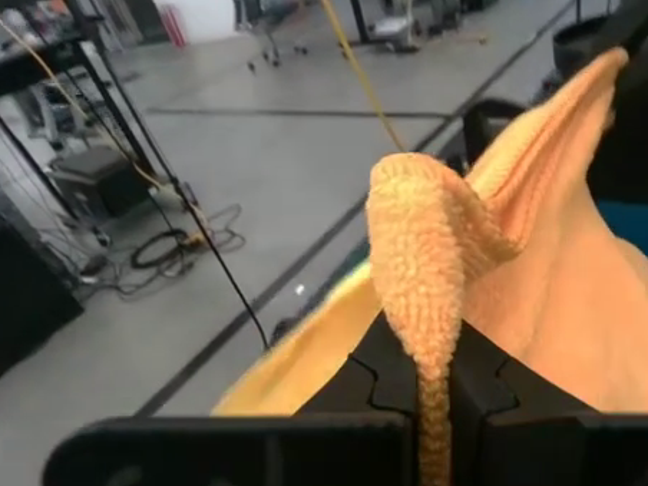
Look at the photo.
Give me the range from the camera to the spot at pixel (108, 240). Give it in meters. A rough figure will do. Answer in a sentence. Answer: Seen from the camera, the spot at pixel (108, 240) lies at a depth of 2.4 m.
Measured from the camera, is the spot at pixel (284, 151) farther than the spot at pixel (443, 380)? Answer: yes
Need depth of the spot at pixel (448, 73) from the camera. Give it in meters. A rough figure will do. Answer in a sentence. Answer: The distance from the camera to the spot at pixel (448, 73) is 3.2 m.
